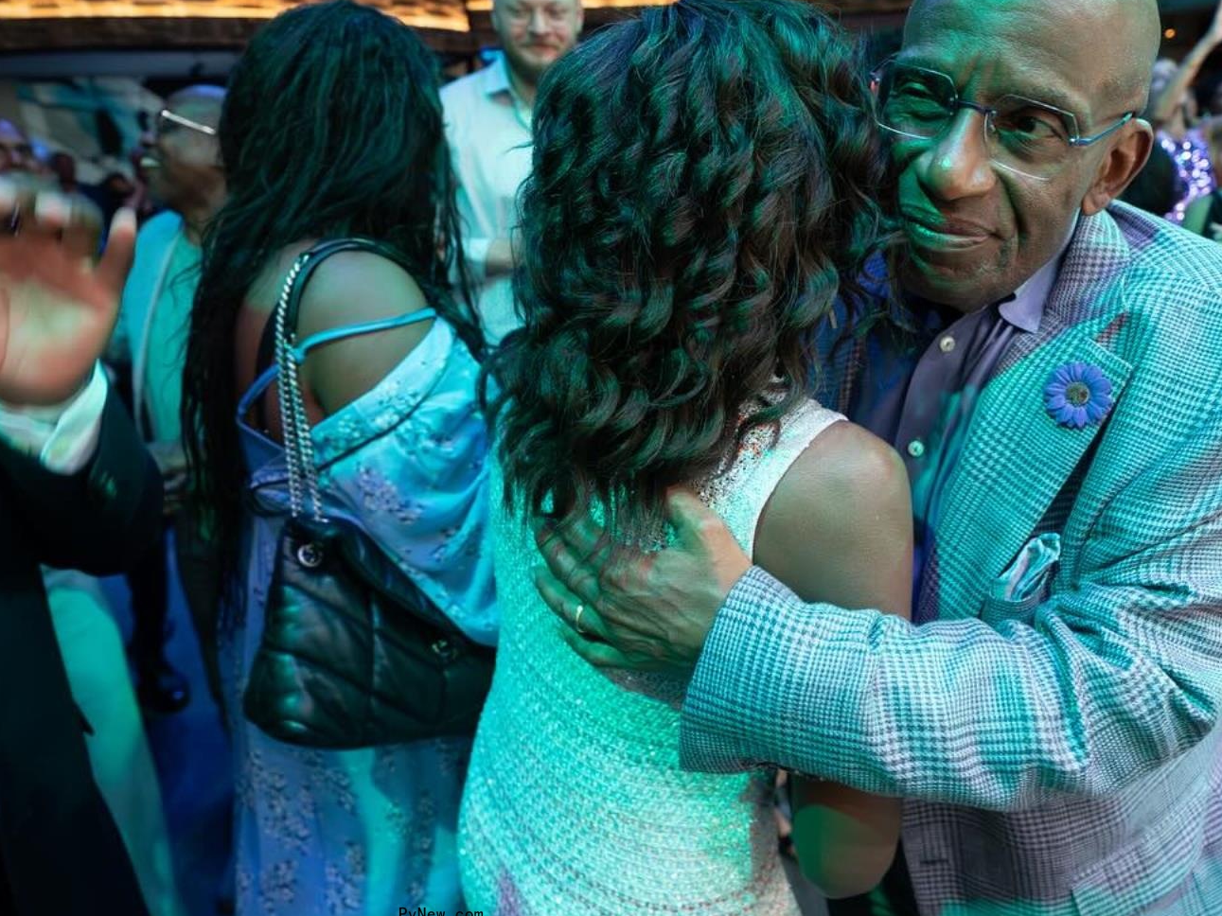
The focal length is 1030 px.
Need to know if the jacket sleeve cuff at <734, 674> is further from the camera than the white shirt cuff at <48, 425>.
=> No
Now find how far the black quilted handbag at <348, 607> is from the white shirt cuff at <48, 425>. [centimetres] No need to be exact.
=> It comes to 24 centimetres.
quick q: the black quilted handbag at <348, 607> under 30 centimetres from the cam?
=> No
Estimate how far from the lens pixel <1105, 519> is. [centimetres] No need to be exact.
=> 59 centimetres from the camera.
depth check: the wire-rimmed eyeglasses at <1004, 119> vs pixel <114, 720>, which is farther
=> My answer is pixel <114, 720>.
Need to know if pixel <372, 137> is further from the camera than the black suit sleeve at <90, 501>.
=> Yes
